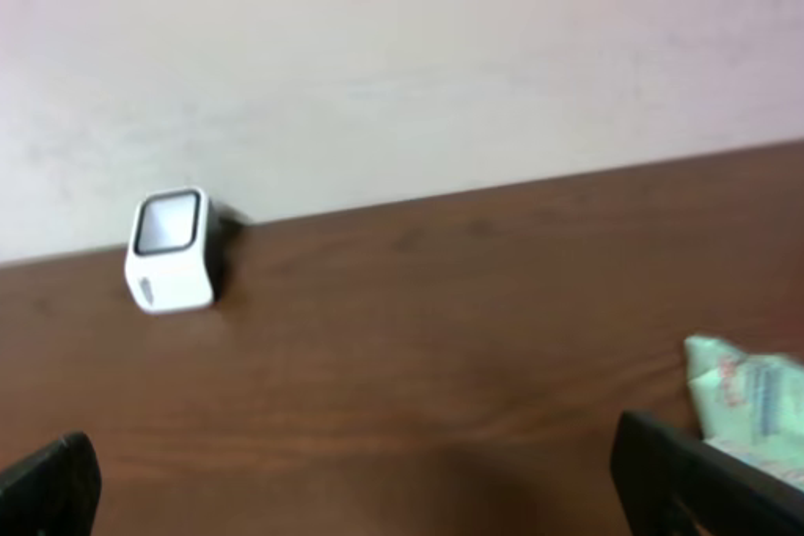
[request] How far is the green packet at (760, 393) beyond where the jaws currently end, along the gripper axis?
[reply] Approximately 20.5 cm.
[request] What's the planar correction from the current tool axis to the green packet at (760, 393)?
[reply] 27.7 cm right / 13.7 cm down.
